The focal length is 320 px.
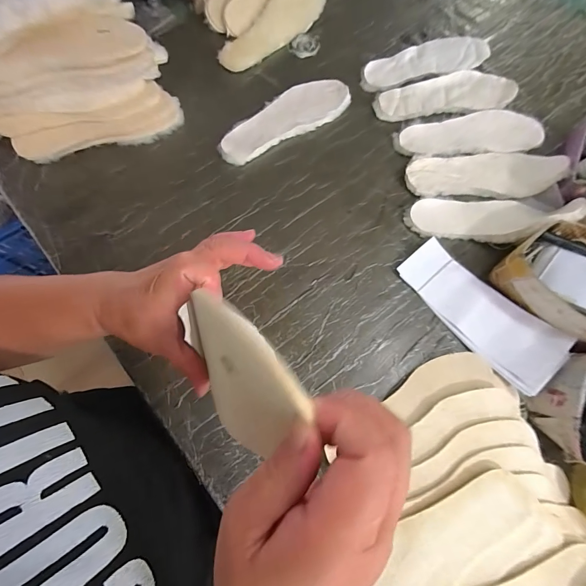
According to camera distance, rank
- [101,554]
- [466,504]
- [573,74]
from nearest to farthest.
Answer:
1. [101,554]
2. [466,504]
3. [573,74]

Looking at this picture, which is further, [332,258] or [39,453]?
[332,258]

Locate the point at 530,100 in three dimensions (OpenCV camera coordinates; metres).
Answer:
(0.482, -0.391, 0.654)

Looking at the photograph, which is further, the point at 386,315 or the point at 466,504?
the point at 386,315

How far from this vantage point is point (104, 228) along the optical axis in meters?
0.557

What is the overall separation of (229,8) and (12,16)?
1.310 ft

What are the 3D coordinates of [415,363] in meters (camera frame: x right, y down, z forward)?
(0.193, 0.110, 0.504)

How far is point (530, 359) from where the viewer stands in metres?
0.475

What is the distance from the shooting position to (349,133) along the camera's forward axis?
636mm

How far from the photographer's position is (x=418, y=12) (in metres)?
0.714

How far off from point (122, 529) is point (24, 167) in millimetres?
640

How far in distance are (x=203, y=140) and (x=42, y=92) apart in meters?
0.256

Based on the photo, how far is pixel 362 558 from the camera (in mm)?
117

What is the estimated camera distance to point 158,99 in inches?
23.74

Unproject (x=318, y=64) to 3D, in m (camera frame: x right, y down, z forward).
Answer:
(0.055, -0.488, 0.688)

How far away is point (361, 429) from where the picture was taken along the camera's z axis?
0.127 metres

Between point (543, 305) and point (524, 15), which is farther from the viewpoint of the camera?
point (524, 15)

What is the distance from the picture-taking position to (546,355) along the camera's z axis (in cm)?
46.9

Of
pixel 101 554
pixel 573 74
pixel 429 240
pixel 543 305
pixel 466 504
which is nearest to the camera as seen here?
pixel 101 554

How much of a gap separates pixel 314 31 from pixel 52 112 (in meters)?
0.549

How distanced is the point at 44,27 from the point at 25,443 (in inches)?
22.68

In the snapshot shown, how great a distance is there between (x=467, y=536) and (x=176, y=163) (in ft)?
2.356

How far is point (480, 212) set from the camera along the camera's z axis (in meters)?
0.560
